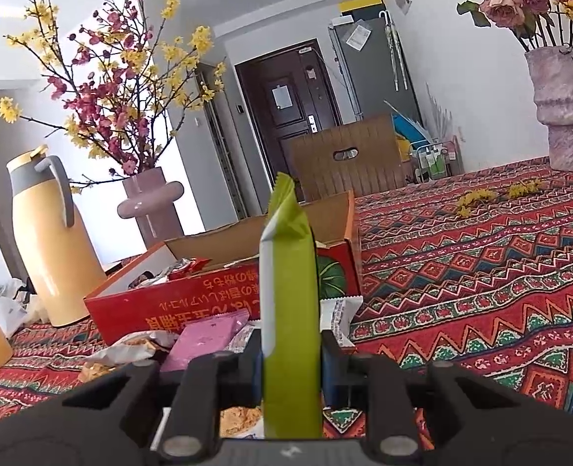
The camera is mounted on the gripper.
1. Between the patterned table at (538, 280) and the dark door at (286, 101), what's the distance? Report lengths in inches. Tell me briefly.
Just about 192.8 inches.
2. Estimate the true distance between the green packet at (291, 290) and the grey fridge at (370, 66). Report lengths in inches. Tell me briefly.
~126.7 inches
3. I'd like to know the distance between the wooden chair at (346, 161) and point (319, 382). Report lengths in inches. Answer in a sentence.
I'd say 50.1 inches.
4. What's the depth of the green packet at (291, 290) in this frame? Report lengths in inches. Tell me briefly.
4.4 inches or so.
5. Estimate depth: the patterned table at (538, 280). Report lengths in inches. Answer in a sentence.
It's 10.6 inches away.
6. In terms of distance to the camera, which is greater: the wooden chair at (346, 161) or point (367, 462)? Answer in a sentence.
I think the wooden chair at (346, 161).
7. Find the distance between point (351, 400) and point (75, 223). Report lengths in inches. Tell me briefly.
approx 24.2 inches
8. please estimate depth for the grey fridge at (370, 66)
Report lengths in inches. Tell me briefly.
114.0 inches from the camera.
